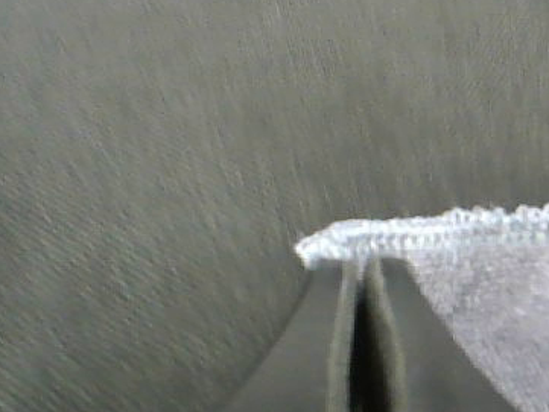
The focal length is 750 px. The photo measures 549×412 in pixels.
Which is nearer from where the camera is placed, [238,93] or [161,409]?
[161,409]

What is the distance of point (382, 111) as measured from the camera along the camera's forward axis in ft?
0.69

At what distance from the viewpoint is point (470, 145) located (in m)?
0.20

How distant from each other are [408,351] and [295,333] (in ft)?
0.05

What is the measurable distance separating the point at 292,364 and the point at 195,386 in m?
0.10

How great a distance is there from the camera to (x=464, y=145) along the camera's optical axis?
0.20 meters

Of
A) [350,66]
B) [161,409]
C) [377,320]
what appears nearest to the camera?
[377,320]

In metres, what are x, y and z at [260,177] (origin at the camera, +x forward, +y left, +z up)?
(0.206, 0.004, 0.008)

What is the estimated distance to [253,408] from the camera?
3.14 inches

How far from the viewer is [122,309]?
7.55 inches

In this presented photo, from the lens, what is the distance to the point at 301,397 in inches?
3.19

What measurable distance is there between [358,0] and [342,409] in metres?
0.18

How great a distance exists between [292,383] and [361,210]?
0.11 metres

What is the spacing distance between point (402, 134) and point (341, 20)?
0.05 metres

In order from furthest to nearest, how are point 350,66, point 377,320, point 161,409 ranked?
point 350,66 > point 161,409 > point 377,320

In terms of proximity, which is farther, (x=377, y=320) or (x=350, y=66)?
(x=350, y=66)

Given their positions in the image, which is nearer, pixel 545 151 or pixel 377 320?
pixel 377 320

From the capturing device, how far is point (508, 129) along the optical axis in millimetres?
197

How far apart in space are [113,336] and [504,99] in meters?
0.12

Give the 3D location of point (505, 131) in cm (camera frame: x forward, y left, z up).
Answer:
(19.7, -6.2, 2.0)

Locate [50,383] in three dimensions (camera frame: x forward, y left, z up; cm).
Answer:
(18.5, 5.0, -4.0)

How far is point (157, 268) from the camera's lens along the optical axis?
0.20 metres

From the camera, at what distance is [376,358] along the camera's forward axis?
9.6 centimetres
